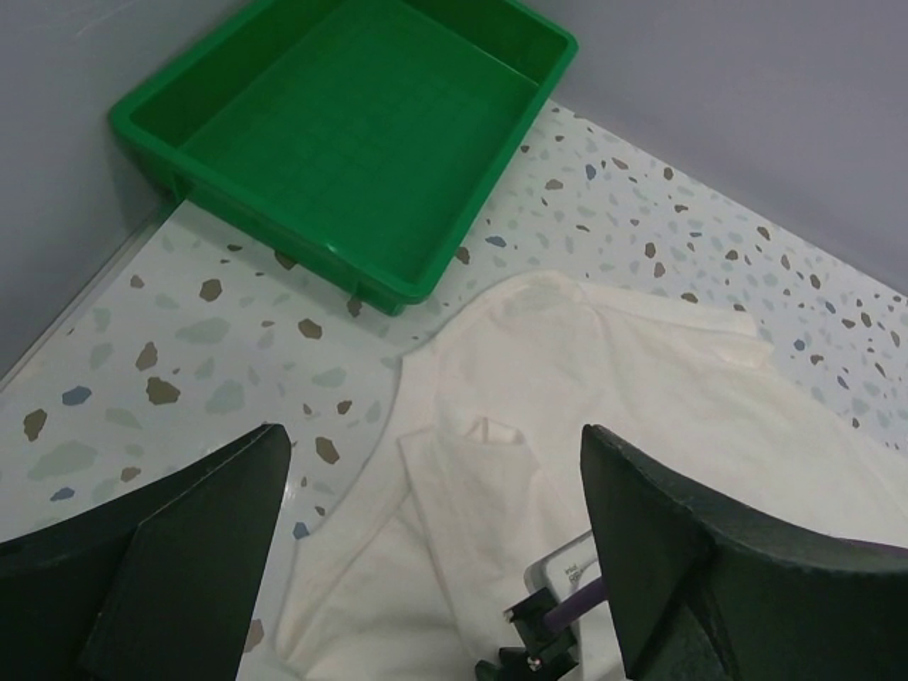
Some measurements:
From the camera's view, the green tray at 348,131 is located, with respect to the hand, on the left.
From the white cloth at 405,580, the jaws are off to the right as seen in the photo.
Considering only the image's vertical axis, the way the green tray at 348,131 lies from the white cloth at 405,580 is up.
